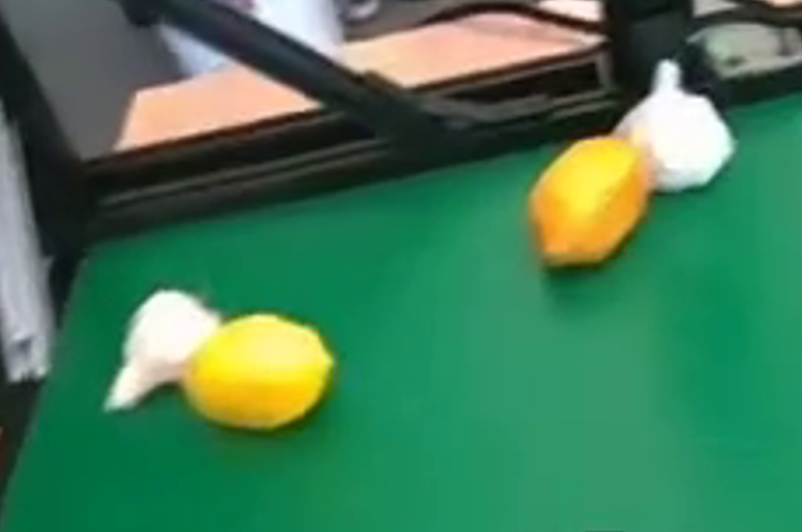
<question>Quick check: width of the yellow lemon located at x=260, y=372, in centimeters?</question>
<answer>Around 5.6 cm across.</answer>
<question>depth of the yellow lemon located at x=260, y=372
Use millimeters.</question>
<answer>Its depth is about 513 mm.</answer>
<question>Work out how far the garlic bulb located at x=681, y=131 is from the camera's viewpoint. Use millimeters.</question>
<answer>Its depth is about 594 mm.</answer>
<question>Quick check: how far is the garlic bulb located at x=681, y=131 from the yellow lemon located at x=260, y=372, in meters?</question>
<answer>It's about 0.250 m.</answer>
